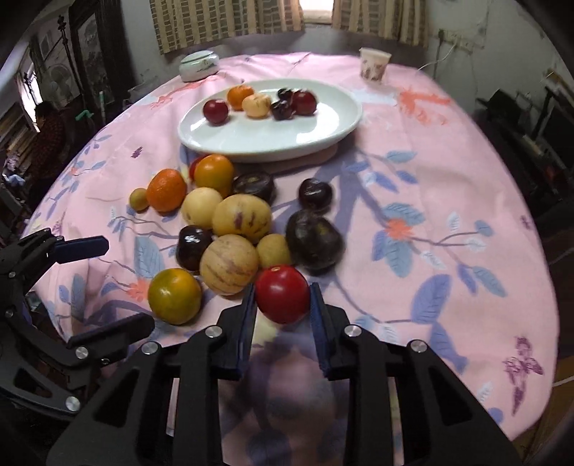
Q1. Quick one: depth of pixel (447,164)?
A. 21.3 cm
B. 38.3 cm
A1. A. 21.3 cm

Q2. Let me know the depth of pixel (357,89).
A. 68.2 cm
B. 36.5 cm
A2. B. 36.5 cm

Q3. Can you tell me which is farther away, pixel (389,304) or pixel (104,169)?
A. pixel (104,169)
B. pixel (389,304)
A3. A. pixel (104,169)

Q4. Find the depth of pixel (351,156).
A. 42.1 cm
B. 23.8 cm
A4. B. 23.8 cm

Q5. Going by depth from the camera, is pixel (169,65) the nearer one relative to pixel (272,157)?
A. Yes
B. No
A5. B. No

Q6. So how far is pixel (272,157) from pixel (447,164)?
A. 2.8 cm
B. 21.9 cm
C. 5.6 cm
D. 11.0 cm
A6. B. 21.9 cm

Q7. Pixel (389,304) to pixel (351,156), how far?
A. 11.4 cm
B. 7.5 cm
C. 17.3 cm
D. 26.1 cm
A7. C. 17.3 cm

